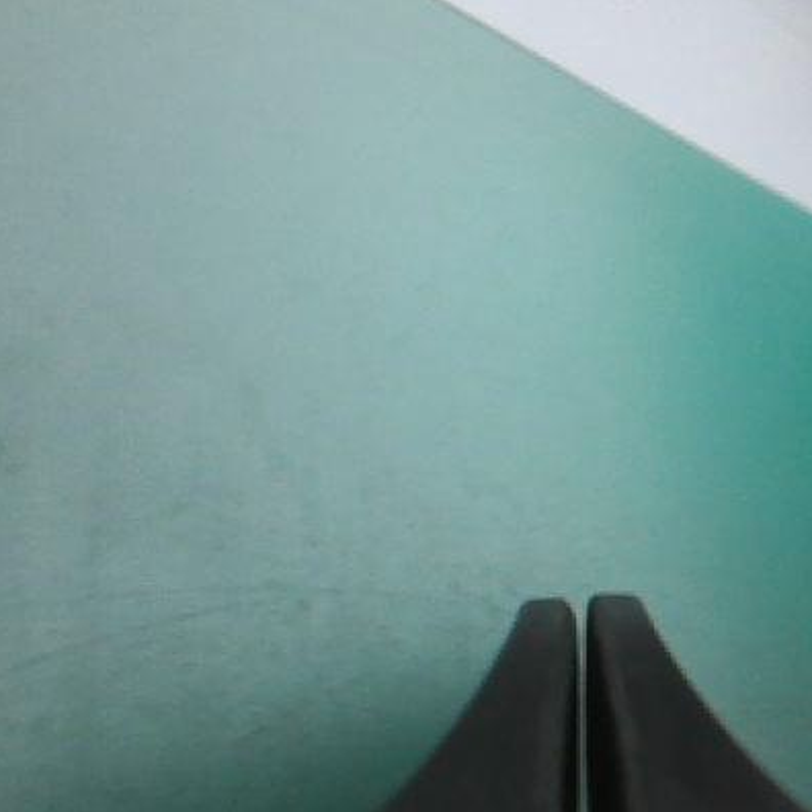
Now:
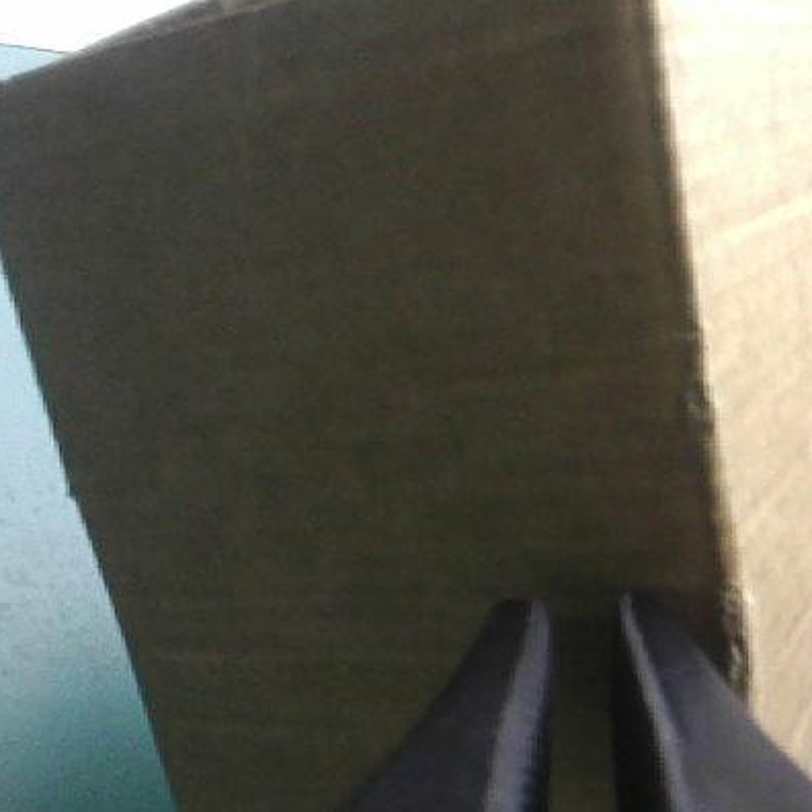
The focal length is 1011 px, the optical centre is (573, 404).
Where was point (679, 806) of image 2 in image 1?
on the gripper
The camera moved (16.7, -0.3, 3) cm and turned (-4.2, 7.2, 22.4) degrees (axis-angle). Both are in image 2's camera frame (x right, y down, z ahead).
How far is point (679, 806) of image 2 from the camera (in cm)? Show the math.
In image 1: it moves with the camera, so can't triangulate
Depth ≈ 7.4 cm
